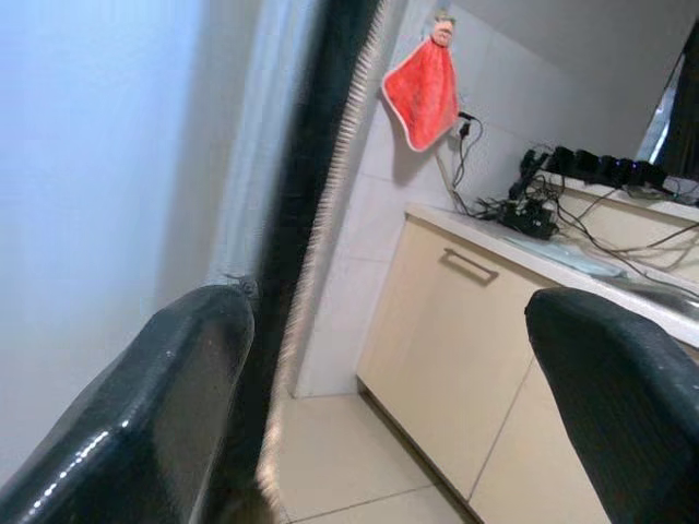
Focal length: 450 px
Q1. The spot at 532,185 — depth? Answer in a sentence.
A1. The camera sees the spot at 532,185 at a depth of 128.1 centimetres.

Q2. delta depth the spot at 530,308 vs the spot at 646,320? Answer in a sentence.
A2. The difference in camera distance, the spot at 530,308 minus the spot at 646,320, is 2.6 centimetres.

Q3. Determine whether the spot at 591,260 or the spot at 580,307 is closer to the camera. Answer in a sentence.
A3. Of the spot at 591,260 and the spot at 580,307, the lower depth value goes to the spot at 580,307.

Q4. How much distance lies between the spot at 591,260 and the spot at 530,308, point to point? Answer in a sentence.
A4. The distance separating the spot at 591,260 and the spot at 530,308 is roughly 113.2 centimetres.

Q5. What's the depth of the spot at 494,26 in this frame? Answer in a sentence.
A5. Measured from the camera, the spot at 494,26 is 105.9 centimetres away.

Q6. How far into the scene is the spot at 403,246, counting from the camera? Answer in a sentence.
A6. Relative to the camera, the spot at 403,246 sits at a depth of 121.5 centimetres.

